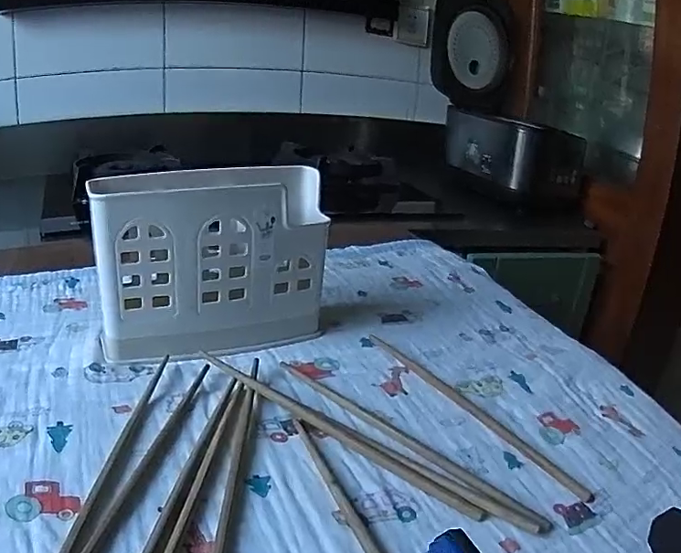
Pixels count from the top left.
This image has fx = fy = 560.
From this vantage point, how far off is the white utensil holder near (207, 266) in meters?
0.428m.
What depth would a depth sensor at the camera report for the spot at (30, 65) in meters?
1.028m.
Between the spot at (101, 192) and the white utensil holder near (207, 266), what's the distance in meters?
0.105m.
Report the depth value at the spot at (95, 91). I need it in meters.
1.118m.
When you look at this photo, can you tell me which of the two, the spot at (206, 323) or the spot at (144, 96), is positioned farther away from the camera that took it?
The spot at (144, 96).
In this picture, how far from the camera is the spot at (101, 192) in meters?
0.416m.
